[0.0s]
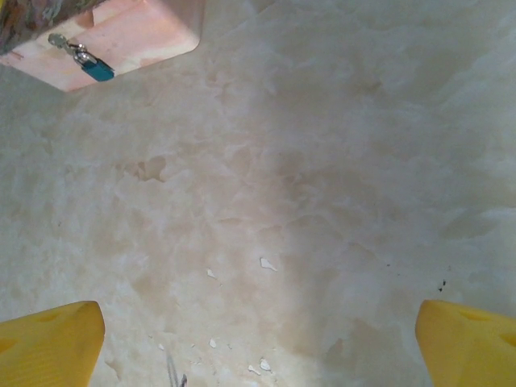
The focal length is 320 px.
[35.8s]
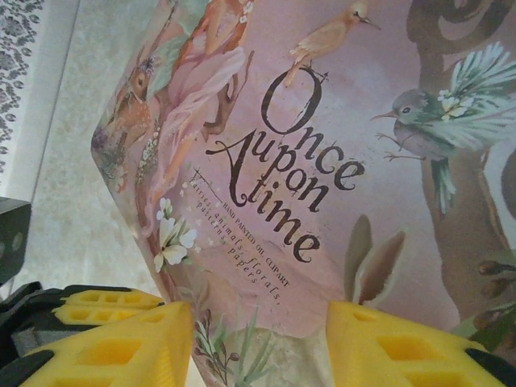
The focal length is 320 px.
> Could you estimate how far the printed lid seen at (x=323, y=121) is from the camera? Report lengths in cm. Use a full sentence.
As far as I can tell, the printed lid seen at (x=323, y=121) is 11.0 cm from the camera.
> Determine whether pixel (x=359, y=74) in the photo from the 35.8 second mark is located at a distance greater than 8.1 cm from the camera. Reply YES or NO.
YES
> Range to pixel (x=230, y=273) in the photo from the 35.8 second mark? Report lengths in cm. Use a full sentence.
Pixel (x=230, y=273) in the photo from the 35.8 second mark sits 12.8 cm from the camera.
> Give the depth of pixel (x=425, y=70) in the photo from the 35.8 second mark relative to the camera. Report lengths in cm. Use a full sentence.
The estimated depth of pixel (x=425, y=70) in the photo from the 35.8 second mark from the camera is 9.0 cm.
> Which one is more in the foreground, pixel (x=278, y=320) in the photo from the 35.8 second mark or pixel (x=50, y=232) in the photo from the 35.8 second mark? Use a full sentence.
Looking at pixel (x=278, y=320) in the photo from the 35.8 second mark and pixel (x=50, y=232) in the photo from the 35.8 second mark, what sits nearer the lens is pixel (x=278, y=320) in the photo from the 35.8 second mark.
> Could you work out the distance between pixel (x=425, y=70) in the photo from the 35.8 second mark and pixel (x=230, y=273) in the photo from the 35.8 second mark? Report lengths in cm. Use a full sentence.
In the real scene, pixel (x=425, y=70) in the photo from the 35.8 second mark and pixel (x=230, y=273) in the photo from the 35.8 second mark are separated by 9.7 cm, point to point.
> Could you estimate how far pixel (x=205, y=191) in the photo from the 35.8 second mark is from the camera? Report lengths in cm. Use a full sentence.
Pixel (x=205, y=191) in the photo from the 35.8 second mark has a depth from the camera of 14.5 cm.
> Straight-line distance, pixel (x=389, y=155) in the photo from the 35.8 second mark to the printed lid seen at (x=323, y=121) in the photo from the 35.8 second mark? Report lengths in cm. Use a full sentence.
The actual distance between pixel (x=389, y=155) in the photo from the 35.8 second mark and the printed lid seen at (x=323, y=121) in the photo from the 35.8 second mark is close to 2.7 cm.
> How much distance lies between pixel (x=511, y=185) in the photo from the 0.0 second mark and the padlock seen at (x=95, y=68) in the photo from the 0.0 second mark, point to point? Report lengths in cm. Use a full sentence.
The direct distance between pixel (x=511, y=185) in the photo from the 0.0 second mark and the padlock seen at (x=95, y=68) in the photo from the 0.0 second mark works out to 39.5 cm.
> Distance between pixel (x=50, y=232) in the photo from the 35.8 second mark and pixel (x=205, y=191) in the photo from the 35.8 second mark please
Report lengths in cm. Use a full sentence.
Between pixel (x=50, y=232) in the photo from the 35.8 second mark and pixel (x=205, y=191) in the photo from the 35.8 second mark, the distance is 44.0 cm.
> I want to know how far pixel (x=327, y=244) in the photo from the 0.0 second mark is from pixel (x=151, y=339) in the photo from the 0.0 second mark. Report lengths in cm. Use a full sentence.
The distance of pixel (x=327, y=244) in the photo from the 0.0 second mark from pixel (x=151, y=339) in the photo from the 0.0 second mark is about 18.0 cm.
